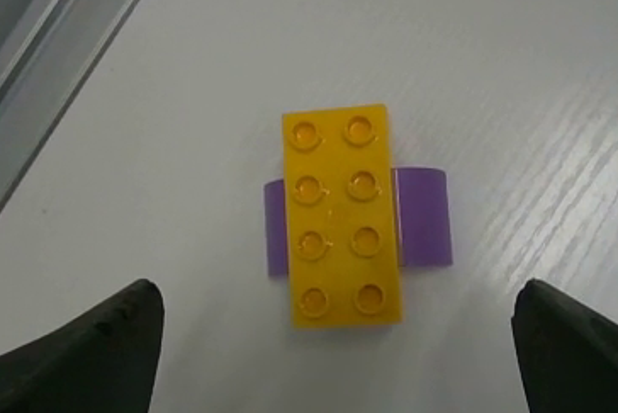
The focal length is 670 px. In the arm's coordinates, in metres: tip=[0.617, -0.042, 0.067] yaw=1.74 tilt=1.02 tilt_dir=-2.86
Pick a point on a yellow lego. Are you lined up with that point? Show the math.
Yellow lego: pixel (340, 192)
Where the gripper would land if it went straight down: (365, 300)
Error right in the image ≈ -0.007 m
Error up in the image ≈ 0.032 m
Image right, in the arm's axes = (cos(yaw), sin(yaw)) = (cos(1.74), sin(1.74)) = (-0.168, 0.986)
Image up, in the arm's axes = (-sin(yaw), cos(yaw)) = (-0.986, -0.168)
Move = error right · image right + error up · image up = -0.007 · (-0.168, 0.986) + 0.032 · (-0.986, -0.168) = (-0.030, -0.012) m
Target = tip + move = (0.617, -0.042) + (-0.030, -0.012) = (0.587, -0.054) m
Length of the move = √((-0.030)² + (-0.012)²) = 0.032 m
Lined up (within 0.02 m)? 0.032 ≥ 0.02, so no
